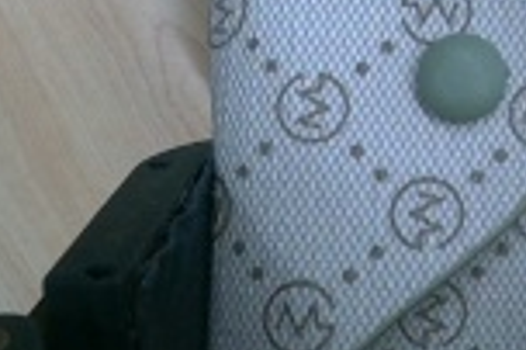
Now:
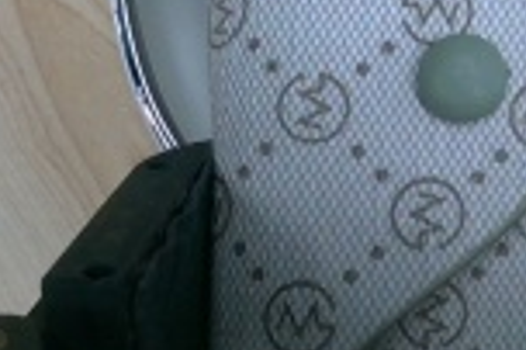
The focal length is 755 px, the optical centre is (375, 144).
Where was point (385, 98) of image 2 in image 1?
moved
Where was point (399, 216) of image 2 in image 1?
moved
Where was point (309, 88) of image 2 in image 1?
moved
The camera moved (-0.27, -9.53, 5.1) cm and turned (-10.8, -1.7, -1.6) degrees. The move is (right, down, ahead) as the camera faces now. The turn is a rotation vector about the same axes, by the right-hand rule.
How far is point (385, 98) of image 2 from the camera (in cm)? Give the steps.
Same point in image 1: it moved, so can't triangulate
Estimated depth ~ 7.7 cm
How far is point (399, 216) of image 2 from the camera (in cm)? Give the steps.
Same point in image 1: it moved, so can't triangulate
Estimated depth ~ 7.6 cm
